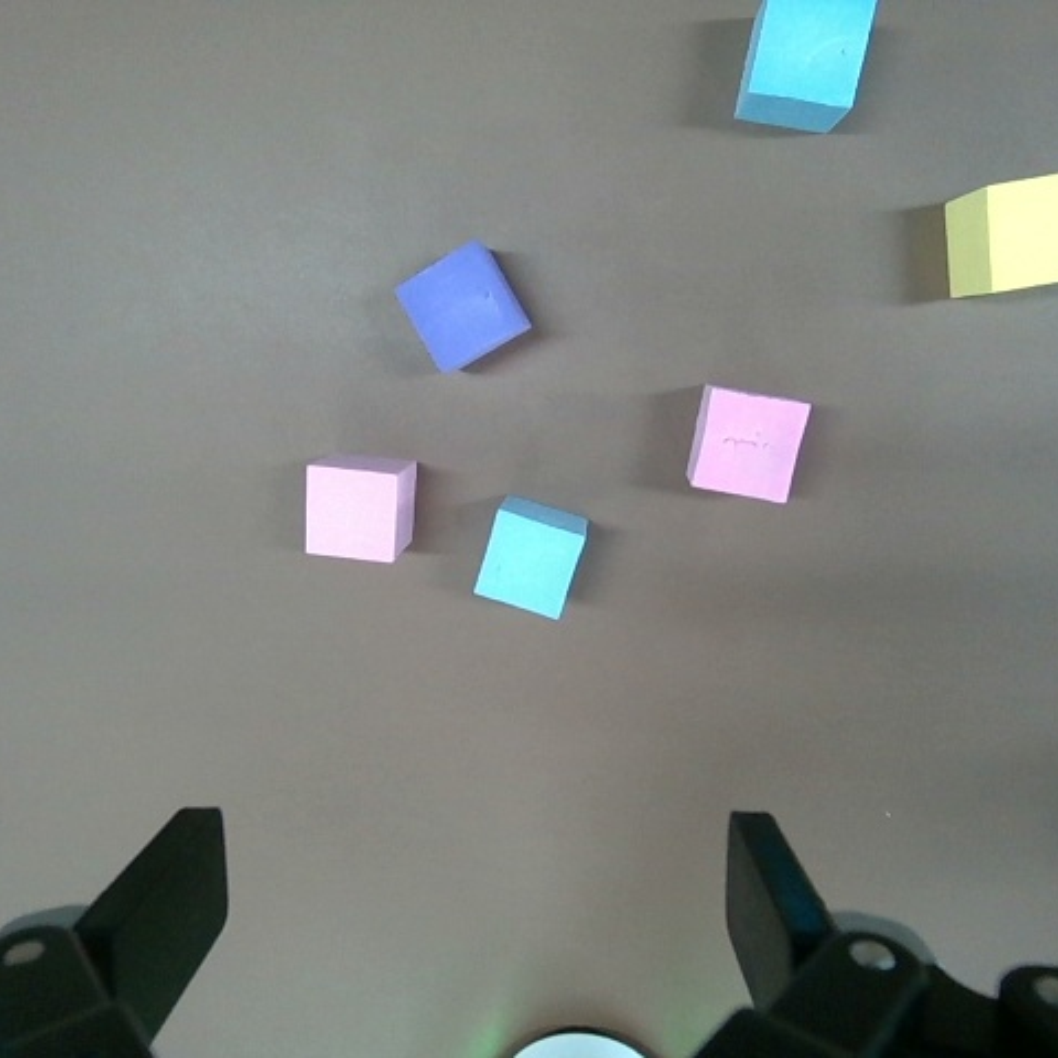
> Considering only the image's vertical axis, to reach the small pink matte foam cube @ 746,430, which way does the yellow block @ 1019,232 need to move?
Down
> Relative position in the image: is the small pink matte foam cube @ 746,430 right or left of the purple block @ 461,307?
Right
> Which way along the image's horizontal axis does the small pink matte foam cube @ 746,430 need to go to meet the yellow block @ 1019,232? Reply with left or right.
Right
> Does the purple block @ 461,307 span less than 5cm in width? Write 1 for yes and 0 for no.
0
> Is the width of the small pink matte foam cube @ 746,430 larger than 11cm? Write 1 for yes and 0 for no.
0
